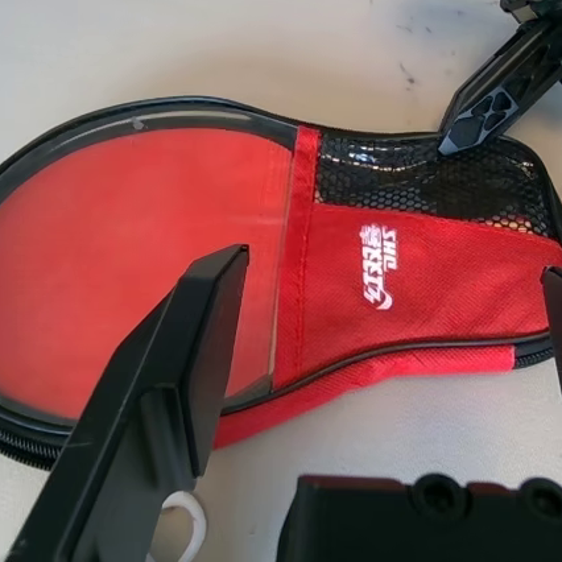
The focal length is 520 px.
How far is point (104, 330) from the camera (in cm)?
21.3
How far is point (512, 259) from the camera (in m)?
0.214
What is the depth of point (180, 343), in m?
0.086
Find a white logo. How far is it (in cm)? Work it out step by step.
Location: (380, 242)
Opposite edges: (363, 267), (396, 266)
Span in pixels = sqrt((396 - 363)^2 + (267 - 266)^2) = 33 px
Physical span ≈ 1.4 cm
Distance = focal length * physical span / span in pixels = 520 * 1.4 / 33 = 22.1 cm
